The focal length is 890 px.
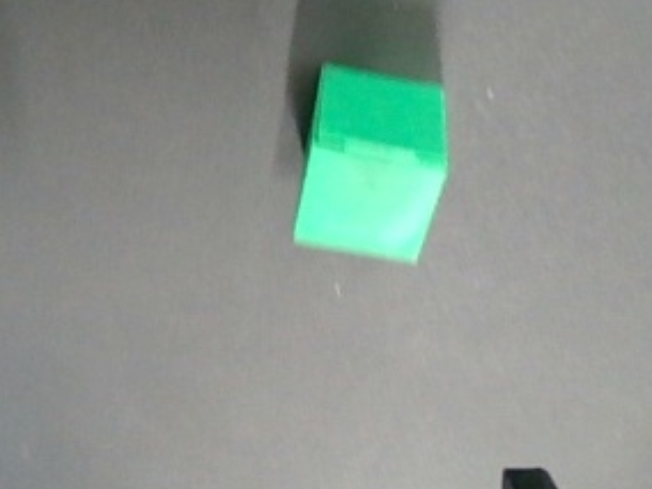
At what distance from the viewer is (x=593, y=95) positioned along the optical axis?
0.245 meters

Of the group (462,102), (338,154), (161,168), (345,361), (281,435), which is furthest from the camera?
(281,435)

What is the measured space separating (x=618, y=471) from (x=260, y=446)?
0.491ft

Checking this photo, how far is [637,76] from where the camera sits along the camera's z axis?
0.240 m

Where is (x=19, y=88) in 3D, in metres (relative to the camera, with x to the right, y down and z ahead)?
(-0.090, -0.046, 0.256)

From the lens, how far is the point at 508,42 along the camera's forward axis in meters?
0.235

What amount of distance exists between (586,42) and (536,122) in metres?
0.029

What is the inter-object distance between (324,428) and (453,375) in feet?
0.206

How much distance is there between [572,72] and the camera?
9.46 inches

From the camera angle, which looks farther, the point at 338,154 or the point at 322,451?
the point at 322,451

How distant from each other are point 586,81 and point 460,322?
0.107m

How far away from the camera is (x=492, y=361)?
33.1 cm

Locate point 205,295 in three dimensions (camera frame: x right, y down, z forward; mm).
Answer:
(-43, 18, 316)

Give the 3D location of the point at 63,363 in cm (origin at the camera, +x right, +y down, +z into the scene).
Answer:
(-10.4, 4.7, 35.1)

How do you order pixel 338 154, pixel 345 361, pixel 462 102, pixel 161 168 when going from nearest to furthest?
pixel 338 154 → pixel 462 102 → pixel 161 168 → pixel 345 361

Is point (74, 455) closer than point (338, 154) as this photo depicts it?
No

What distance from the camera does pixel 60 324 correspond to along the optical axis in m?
0.334

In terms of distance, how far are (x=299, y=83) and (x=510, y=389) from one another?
15.7 centimetres

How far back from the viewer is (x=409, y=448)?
377mm

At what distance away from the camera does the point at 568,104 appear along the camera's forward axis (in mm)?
248

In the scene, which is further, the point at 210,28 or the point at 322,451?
the point at 322,451

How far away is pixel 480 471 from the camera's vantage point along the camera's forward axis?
386 mm

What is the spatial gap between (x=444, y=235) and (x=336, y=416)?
0.110m
